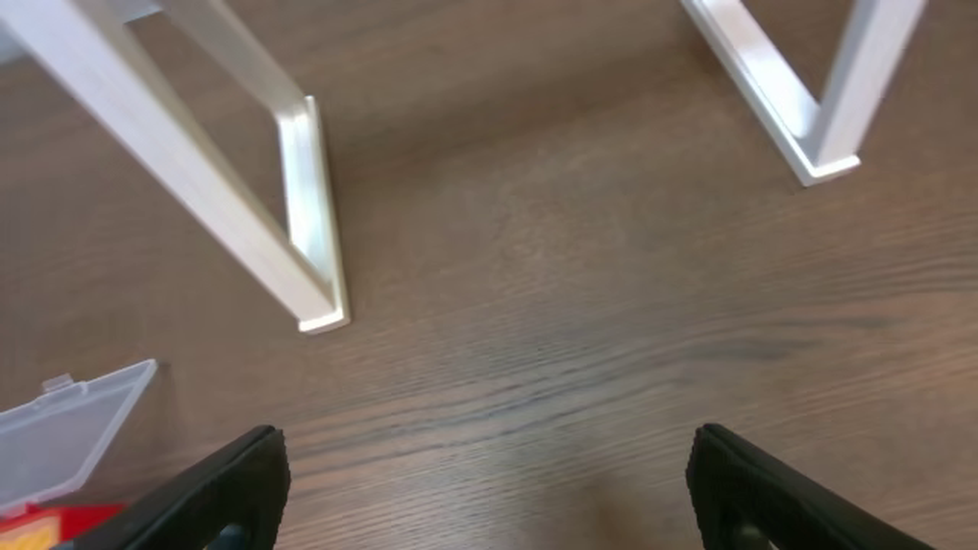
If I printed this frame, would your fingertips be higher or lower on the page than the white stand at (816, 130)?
lower
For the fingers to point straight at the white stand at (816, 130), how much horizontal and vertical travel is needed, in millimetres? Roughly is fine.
right by 161 and up by 21
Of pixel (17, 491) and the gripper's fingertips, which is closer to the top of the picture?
the gripper's fingertips
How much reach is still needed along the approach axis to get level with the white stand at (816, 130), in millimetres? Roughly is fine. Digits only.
183
